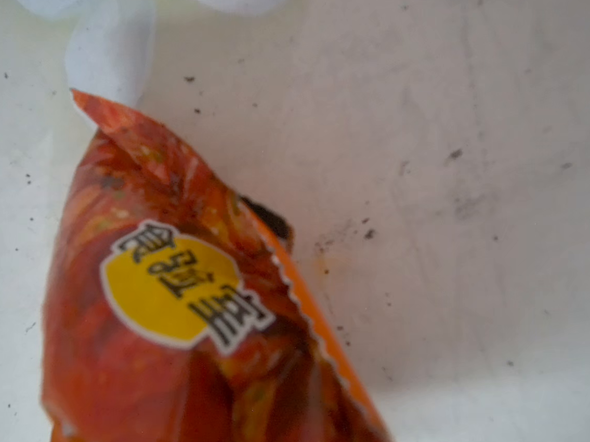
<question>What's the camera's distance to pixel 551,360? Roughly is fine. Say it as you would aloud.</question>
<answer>Ninety-eight millimetres</answer>
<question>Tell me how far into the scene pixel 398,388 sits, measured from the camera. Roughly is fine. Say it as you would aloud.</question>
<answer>One hundred five millimetres</answer>
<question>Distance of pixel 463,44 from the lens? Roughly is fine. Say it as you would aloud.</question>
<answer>Ninety-six millimetres</answer>
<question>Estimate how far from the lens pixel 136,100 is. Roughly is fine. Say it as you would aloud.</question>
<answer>One hundred eleven millimetres</answer>
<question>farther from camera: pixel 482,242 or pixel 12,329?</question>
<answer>Pixel 12,329</answer>
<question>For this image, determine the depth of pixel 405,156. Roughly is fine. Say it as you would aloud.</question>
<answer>One hundred millimetres</answer>
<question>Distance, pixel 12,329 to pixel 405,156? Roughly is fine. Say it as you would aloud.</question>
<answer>One hundred sixty-three millimetres</answer>
